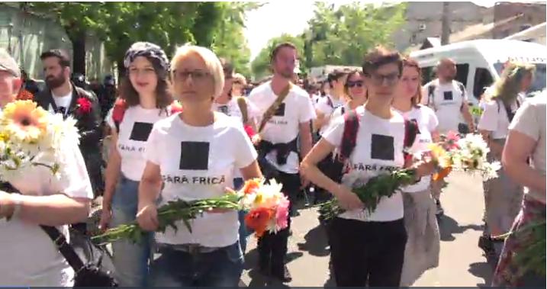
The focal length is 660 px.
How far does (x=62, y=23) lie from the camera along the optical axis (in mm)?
15750

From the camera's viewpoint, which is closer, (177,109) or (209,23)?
(177,109)

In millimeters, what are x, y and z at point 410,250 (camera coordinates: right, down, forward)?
(923, 713, 4457)

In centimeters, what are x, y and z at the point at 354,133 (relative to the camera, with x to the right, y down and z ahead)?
(44, -6, 358)

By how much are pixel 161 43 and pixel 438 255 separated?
13.5 m

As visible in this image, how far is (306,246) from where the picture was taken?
7.01m

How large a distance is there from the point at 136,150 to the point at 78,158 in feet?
4.86

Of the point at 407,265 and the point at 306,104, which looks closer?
the point at 407,265

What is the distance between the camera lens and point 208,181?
3.02 metres

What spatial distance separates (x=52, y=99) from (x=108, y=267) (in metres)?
3.06

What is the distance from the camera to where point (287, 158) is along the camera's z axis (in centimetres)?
593

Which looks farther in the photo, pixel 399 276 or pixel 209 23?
pixel 209 23

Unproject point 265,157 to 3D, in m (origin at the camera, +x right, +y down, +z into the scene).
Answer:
(-0.07, 0.12, 5.94)

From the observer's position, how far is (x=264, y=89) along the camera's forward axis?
20.1 feet

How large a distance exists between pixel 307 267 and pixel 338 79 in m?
4.24

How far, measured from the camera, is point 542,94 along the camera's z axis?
9.86ft

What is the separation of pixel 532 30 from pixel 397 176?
55.3ft

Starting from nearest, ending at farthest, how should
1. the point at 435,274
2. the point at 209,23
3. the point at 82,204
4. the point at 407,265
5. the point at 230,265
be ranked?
the point at 82,204
the point at 230,265
the point at 407,265
the point at 435,274
the point at 209,23

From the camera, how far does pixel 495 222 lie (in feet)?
19.9

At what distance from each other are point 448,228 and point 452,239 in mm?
543

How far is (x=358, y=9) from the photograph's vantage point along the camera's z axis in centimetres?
5866

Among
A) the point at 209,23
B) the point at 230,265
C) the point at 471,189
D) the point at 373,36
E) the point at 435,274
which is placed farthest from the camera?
the point at 373,36

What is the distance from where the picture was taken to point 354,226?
3.62 metres
